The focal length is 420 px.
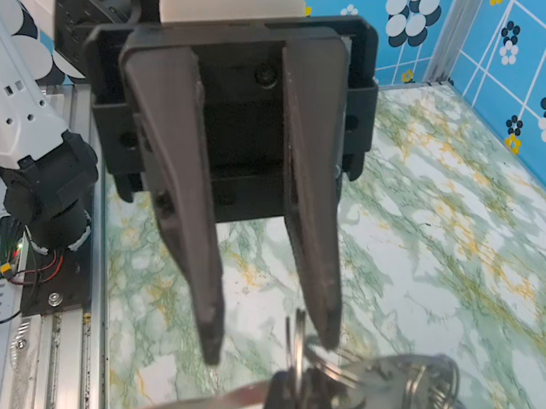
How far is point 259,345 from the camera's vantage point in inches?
18.40

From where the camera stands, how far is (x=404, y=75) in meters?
0.898

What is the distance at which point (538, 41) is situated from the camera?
2.292ft

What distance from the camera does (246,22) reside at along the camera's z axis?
5.40 inches

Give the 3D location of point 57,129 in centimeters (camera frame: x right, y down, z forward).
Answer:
(-21.4, -7.3, 42.8)

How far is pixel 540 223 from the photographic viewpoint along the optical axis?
62.6 cm

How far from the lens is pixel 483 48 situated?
80.8 centimetres

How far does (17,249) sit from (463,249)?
21.40 inches

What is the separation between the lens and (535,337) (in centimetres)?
52.7

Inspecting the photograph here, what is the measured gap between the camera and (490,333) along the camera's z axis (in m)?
0.520

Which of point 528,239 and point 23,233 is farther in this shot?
point 528,239

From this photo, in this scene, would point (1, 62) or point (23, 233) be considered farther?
point (23, 233)

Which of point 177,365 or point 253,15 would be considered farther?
point 177,365

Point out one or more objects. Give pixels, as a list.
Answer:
- silver ring (296, 341)

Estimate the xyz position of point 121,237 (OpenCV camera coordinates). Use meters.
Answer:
(-0.172, 0.033, 0.503)

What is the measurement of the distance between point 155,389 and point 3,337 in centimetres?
15.3

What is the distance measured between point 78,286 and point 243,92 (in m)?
0.403

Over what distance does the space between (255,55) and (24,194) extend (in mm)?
384
